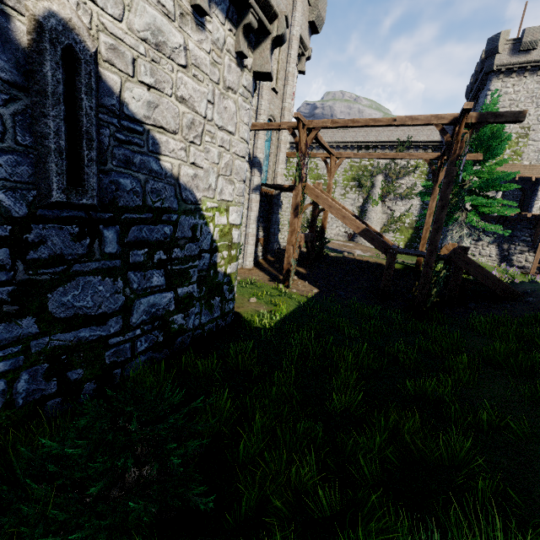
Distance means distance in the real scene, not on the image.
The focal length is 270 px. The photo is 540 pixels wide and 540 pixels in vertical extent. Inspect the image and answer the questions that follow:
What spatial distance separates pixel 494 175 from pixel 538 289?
335 inches

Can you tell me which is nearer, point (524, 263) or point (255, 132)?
point (255, 132)

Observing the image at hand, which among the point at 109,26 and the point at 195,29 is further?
the point at 195,29

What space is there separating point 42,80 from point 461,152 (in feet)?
39.8

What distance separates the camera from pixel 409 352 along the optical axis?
24.1ft

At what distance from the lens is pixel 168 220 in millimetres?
5605

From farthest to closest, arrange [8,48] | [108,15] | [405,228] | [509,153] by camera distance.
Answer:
[405,228] → [509,153] → [108,15] → [8,48]

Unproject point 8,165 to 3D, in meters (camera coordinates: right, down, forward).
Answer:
(-3.15, -1.26, 3.26)

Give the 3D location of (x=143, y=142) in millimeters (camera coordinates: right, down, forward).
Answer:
(-2234, -2264, 4781)

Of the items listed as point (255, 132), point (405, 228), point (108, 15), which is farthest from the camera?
point (405, 228)

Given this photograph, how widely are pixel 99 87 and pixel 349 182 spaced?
3830cm

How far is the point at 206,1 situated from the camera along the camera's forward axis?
5215 millimetres

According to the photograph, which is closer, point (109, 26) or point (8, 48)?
point (8, 48)

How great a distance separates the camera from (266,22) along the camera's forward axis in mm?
6609

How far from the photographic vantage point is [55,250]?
12.7 feet

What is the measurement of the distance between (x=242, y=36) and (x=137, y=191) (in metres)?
4.72

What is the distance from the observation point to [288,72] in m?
16.5

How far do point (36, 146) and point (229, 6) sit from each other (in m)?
5.42

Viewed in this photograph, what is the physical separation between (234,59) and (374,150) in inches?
1388

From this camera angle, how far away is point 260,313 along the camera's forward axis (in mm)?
9703

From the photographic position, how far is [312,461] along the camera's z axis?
13.2 feet

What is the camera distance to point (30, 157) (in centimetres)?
343

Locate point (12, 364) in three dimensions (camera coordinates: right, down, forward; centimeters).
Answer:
(-350, 128, 367)
